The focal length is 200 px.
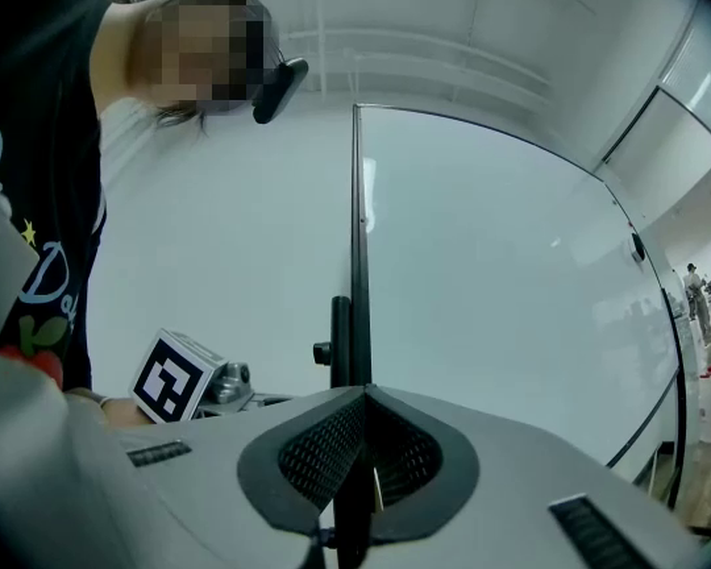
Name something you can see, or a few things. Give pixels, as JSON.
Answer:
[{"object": "small knob", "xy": [323, 352]}, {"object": "whiteboard", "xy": [499, 294]}]

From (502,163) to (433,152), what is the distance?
0.575 ft

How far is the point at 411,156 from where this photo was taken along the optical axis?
31.7 cm

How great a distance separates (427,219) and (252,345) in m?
0.600

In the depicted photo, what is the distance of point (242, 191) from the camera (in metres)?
0.828

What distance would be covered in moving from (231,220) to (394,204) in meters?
0.786

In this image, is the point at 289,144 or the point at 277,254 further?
the point at 289,144

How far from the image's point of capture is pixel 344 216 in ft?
2.498

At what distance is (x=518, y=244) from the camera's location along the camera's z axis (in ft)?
0.836

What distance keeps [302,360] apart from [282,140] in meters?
1.176

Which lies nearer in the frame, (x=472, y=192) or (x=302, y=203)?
(x=472, y=192)

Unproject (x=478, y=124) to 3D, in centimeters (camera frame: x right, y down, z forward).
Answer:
(33.2, -44.4, 40.5)

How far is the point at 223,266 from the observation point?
0.681 m

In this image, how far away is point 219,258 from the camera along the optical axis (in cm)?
69.3

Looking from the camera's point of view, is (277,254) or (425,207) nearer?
(425,207)

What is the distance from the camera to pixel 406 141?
0.337 meters

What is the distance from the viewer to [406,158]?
31.2cm

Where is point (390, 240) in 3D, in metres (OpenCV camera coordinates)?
(0.043, -0.055, 0.240)
